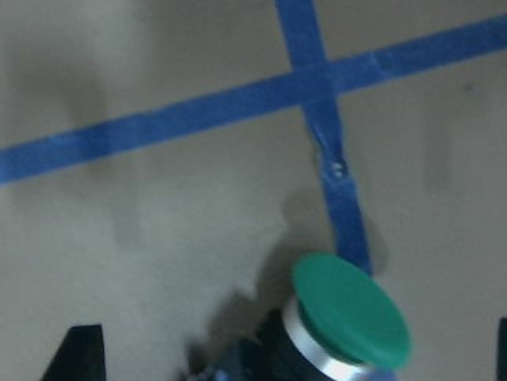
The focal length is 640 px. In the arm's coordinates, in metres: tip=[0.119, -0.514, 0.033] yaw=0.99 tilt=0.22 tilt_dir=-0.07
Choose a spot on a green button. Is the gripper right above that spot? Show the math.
Green button: at (350, 317)
Going straight down, the gripper lands at: (272, 255)
Gap right in the picture ≈ 0.017 m
Gap up in the picture ≈ -0.004 m
Picture right, in the arm's axes = (cos(yaw), sin(yaw)) = (cos(0.99), sin(0.99)) = (0.549, 0.836)
Picture up, in the arm's axes = (-sin(yaw), cos(yaw)) = (-0.836, 0.549)
Move = gap right * picture right + gap up * picture up = 0.017 * (0.549, 0.836) + (-0.004) * (-0.836, 0.549) = (0.013, 0.012) m
New position = tip + move = (0.119, -0.514) + (0.013, 0.012) = (0.132, -0.502) m
Distance to move = sqrt(0.013^2 + 0.012^2) = 0.018 m
Lined up (within 0.02 m)? 0.018 < 0.02, so yes
